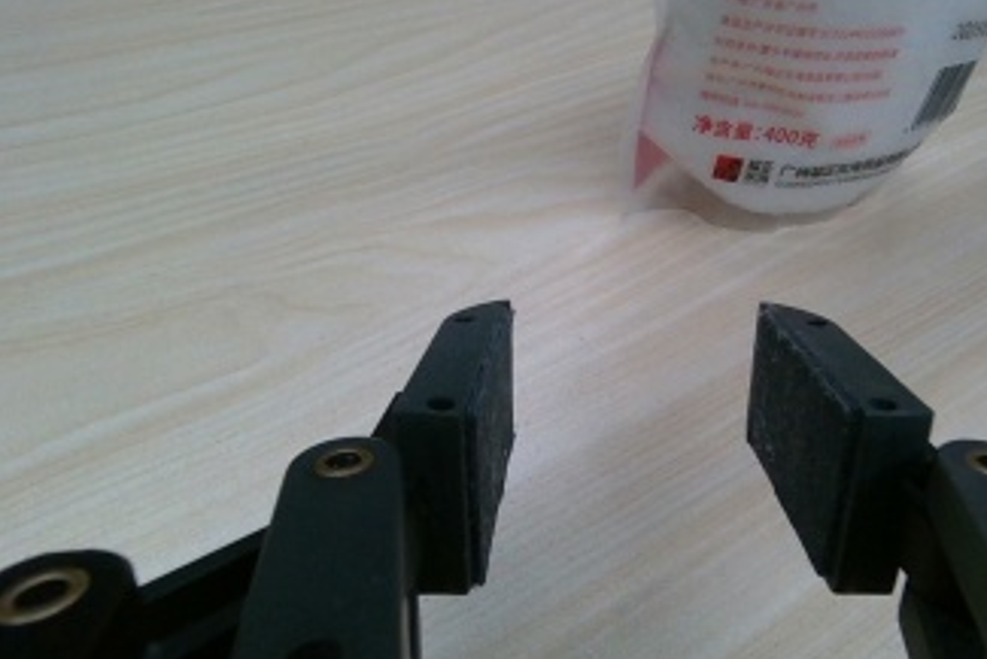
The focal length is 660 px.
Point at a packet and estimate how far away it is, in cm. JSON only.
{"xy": [800, 89], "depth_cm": 18.3}
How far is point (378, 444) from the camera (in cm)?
7.6
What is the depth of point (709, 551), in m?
0.154
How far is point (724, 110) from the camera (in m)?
0.192
